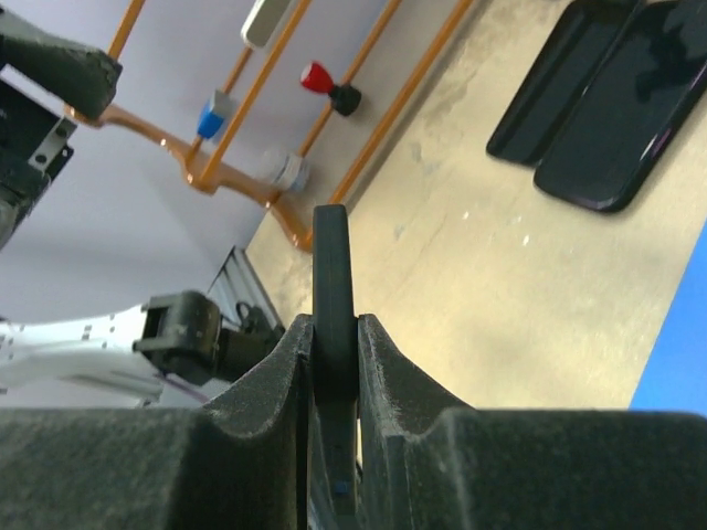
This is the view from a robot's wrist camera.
The distance from the surface at (11, 184) to the surface at (352, 107) is 44.7 cm.
The distance from the surface at (623, 177) to the surface at (633, 285) is 7.1 cm.
The distance from the surface at (444, 39) to the surface at (386, 366) is 50.0 cm.
The surface at (386, 366) is at a depth of 9.9 cm.
Comparing the surface at (633, 285) with the surface at (444, 39), the nearer to the camera is the surface at (633, 285).
